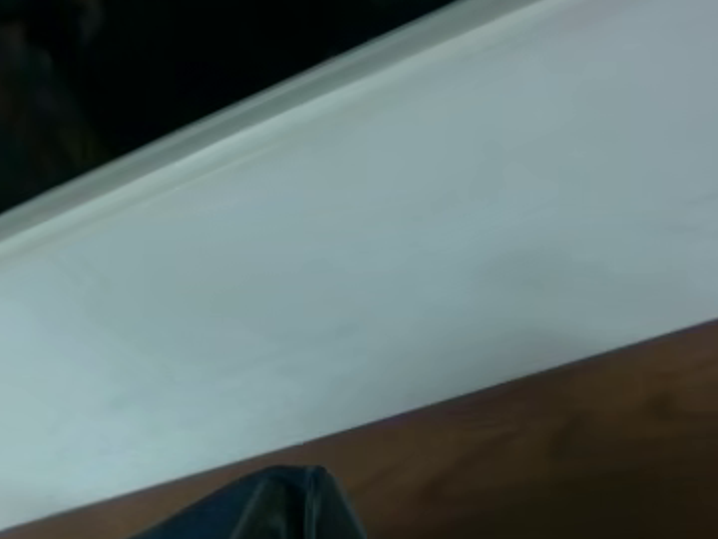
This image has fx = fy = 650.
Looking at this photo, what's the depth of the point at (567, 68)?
Approx. 50.5 centimeters.

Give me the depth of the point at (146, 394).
Approx. 67.8 centimeters.

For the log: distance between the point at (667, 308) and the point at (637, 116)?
Approx. 21.2 centimeters.

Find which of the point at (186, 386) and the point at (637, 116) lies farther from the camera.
The point at (186, 386).

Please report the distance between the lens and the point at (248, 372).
Approx. 66.8 centimeters.

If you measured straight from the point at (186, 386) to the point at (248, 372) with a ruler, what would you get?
Approx. 7.1 centimeters.

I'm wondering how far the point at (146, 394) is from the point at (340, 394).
Approx. 20.9 centimeters.

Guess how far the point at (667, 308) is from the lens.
Approx. 65.1 centimeters.

